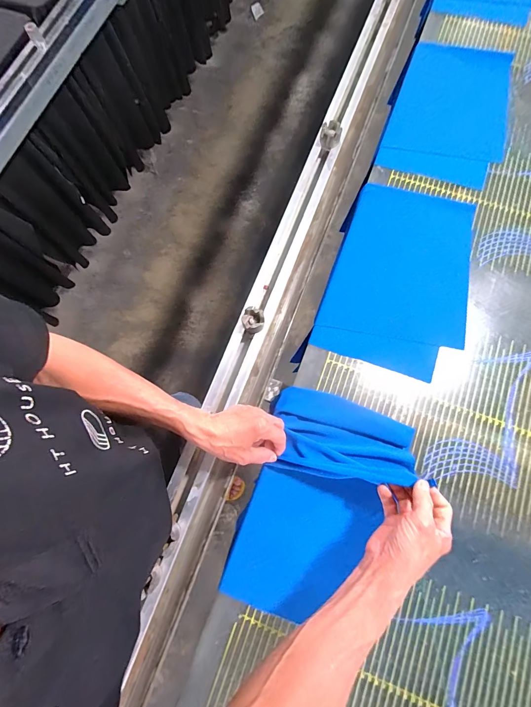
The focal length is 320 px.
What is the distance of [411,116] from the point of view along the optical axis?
63.9cm

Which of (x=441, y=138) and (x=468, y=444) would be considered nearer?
(x=468, y=444)

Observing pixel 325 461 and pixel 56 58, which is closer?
pixel 325 461

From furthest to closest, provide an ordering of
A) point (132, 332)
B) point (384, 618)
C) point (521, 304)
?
point (132, 332) → point (521, 304) → point (384, 618)

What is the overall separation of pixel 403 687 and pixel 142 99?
156.9 cm

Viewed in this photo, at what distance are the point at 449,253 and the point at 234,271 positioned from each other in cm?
97.1

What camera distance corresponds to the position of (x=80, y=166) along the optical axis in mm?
1058

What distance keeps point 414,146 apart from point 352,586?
2.445 feet

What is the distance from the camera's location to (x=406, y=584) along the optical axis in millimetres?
333

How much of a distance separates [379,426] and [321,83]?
1.75m

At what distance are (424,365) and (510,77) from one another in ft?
2.11

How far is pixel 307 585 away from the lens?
45.0cm

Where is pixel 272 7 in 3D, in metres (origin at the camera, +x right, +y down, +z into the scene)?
(0.034, -1.755, 1.615)

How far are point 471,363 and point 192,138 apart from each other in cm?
168.1

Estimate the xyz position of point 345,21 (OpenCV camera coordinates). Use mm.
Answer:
(405, -1675, 1609)

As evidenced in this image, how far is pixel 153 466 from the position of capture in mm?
373

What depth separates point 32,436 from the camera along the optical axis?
22.2 centimetres

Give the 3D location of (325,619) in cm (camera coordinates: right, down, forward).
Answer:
(6.3, 27.7, 33.1)

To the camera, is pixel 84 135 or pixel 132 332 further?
pixel 132 332

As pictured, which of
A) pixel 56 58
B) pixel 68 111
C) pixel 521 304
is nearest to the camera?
pixel 521 304

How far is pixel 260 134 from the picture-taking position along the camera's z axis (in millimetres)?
1539

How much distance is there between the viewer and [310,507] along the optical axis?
48.7 centimetres

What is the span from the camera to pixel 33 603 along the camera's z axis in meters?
0.17
